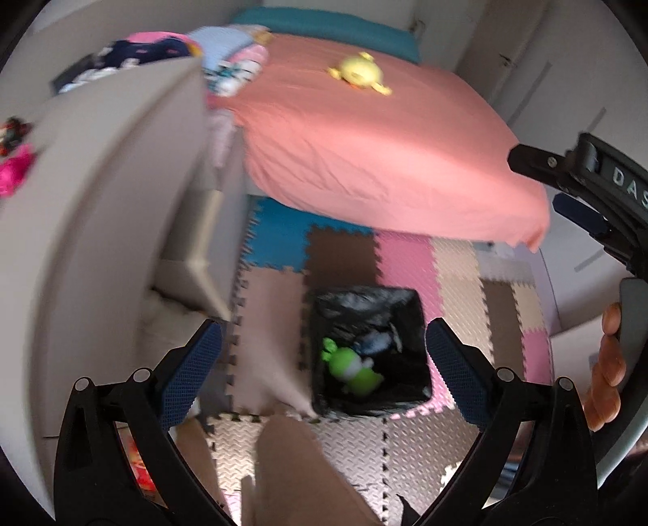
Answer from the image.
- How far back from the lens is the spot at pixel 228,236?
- approximately 70.2 centimetres
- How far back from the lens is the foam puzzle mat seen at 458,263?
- approximately 111.2 centimetres
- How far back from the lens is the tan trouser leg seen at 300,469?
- approximately 26.5 centimetres
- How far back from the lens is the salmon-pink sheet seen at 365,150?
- approximately 73.8 centimetres
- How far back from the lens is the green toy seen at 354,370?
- approximately 73.5 centimetres
